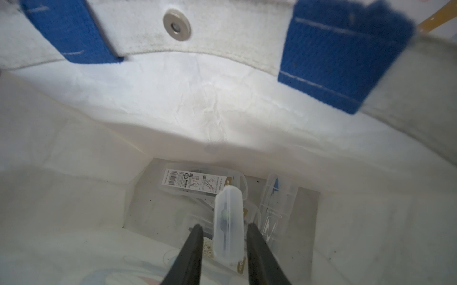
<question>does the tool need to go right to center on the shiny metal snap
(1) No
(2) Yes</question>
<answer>1</answer>
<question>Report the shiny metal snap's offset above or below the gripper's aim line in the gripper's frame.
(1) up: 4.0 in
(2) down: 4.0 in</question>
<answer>1</answer>
